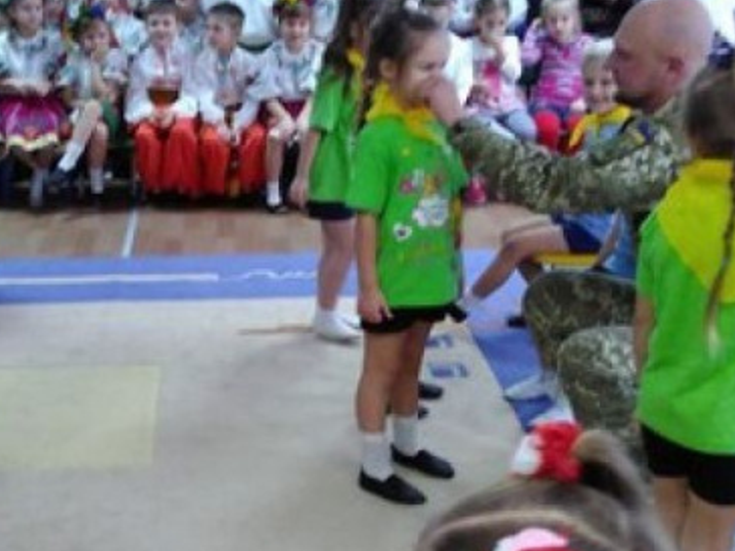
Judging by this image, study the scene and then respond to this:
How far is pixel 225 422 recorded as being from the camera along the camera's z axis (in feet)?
11.9

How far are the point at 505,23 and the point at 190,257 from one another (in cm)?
222

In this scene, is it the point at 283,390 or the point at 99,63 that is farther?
the point at 99,63

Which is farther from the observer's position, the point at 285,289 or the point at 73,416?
the point at 285,289

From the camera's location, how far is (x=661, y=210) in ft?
7.51

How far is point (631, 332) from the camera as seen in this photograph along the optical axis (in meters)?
3.00

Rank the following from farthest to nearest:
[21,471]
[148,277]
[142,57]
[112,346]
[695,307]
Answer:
1. [142,57]
2. [148,277]
3. [112,346]
4. [21,471]
5. [695,307]

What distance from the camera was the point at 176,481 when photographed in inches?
129

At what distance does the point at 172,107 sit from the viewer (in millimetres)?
6204

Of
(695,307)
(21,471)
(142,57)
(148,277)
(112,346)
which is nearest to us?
(695,307)

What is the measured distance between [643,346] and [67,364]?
219 cm

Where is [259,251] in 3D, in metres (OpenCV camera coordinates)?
(-0.47, -0.11, 5.41)

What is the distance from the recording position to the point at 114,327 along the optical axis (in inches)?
172

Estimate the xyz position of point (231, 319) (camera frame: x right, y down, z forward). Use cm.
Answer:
(-49, 16, 445)

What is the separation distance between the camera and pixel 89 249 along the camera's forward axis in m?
5.41

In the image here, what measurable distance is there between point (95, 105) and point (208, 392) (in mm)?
2685

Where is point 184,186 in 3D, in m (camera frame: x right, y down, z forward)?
(-0.90, -0.44, 6.10)

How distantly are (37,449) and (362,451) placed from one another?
36.0 inches

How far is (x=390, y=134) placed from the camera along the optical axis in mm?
2924

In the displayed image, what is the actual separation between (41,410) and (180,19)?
3205 mm

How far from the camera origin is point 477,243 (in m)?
5.53

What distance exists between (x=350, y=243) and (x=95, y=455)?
1222 mm

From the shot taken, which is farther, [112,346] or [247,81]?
[247,81]
